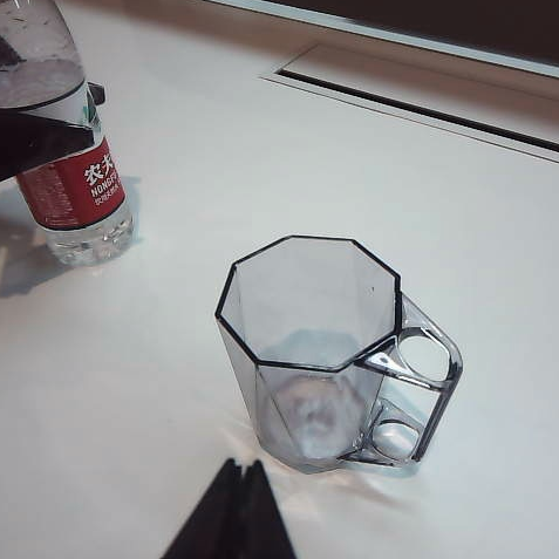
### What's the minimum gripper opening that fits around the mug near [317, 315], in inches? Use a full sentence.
The mug near [317, 315] is roughly 3.4in across.

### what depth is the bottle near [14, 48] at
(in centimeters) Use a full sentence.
Looking through the camera, the bottle near [14, 48] is about 29.3cm away.

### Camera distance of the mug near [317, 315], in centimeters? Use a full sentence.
The z-distance from the camera to the mug near [317, 315] is 28.2cm.

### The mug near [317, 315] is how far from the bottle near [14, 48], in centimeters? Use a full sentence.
A straight line from the bottle near [14, 48] to the mug near [317, 315] would be 22.0cm long.

